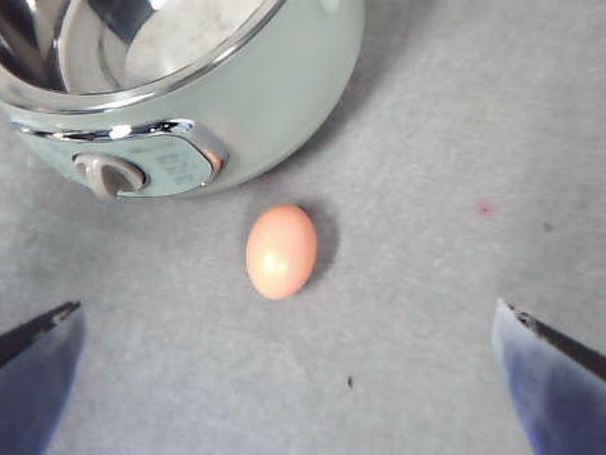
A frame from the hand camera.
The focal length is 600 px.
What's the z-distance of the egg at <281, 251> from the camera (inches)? 13.9 in
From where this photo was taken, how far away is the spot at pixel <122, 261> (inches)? 16.3 in
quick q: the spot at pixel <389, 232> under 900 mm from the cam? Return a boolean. true
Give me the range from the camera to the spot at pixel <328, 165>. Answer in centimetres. 40.2 cm
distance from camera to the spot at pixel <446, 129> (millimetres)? 389 mm
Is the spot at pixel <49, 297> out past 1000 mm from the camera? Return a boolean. false
